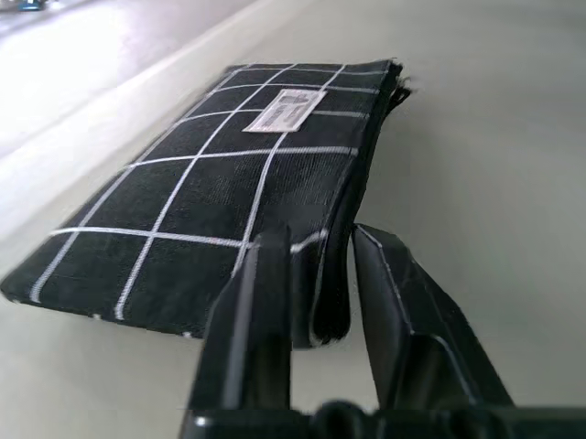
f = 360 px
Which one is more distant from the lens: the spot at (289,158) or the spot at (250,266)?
the spot at (289,158)
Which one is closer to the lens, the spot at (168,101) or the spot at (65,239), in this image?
the spot at (65,239)
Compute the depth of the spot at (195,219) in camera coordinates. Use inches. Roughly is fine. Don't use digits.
five inches
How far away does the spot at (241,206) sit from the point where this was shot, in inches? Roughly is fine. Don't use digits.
five inches
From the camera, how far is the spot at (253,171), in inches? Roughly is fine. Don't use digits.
six inches
